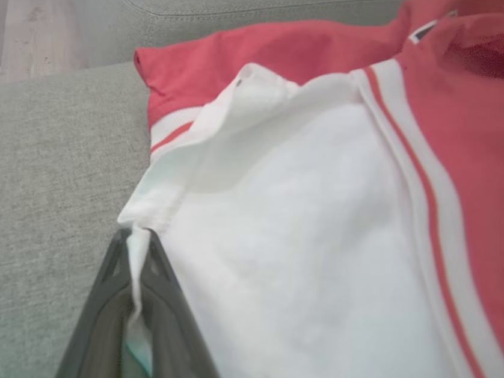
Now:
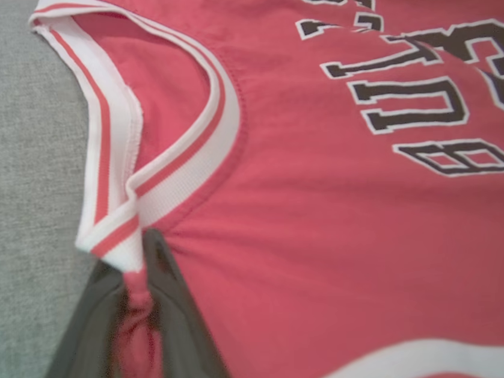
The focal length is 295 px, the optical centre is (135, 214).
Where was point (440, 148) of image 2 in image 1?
out of view
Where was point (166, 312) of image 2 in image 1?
on the gripper
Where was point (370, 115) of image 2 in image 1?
out of view
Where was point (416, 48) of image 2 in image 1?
out of view
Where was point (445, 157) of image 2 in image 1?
out of view
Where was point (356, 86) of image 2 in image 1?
out of view
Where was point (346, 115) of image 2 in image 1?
out of view
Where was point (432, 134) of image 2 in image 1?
out of view
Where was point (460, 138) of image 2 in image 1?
out of view
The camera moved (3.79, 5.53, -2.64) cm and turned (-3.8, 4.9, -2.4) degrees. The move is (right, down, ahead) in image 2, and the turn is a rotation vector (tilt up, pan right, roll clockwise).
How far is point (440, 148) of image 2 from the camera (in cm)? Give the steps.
Match in image 1: out of view, so can't triangulate
Estimated depth ≈ 12.0 cm
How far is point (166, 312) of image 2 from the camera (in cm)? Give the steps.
Match in image 1: it moves with the camera, so can't triangulate
Estimated depth ≈ 7.2 cm
